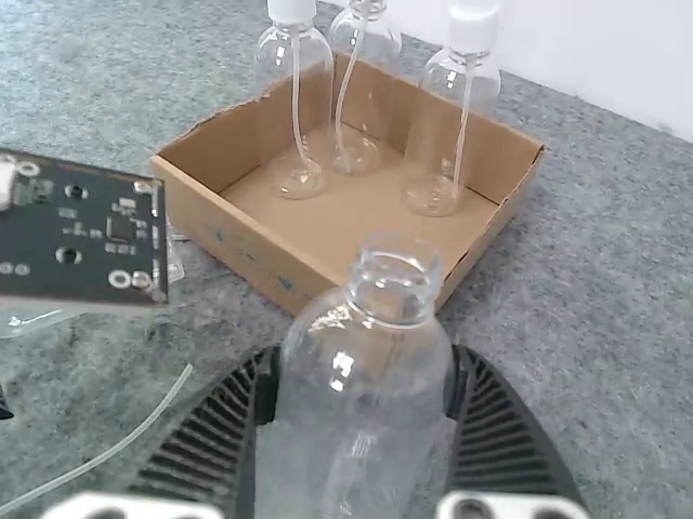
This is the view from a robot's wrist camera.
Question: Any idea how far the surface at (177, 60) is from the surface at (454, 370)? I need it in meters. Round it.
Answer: 0.38 meters

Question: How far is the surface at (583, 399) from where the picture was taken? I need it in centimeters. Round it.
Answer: 24 centimeters

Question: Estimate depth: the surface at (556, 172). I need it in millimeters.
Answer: 352 millimeters

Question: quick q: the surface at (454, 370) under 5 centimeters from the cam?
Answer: no

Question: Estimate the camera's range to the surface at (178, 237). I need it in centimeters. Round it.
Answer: 28 centimeters

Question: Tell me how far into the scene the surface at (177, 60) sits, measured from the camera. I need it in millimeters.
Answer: 402 millimeters

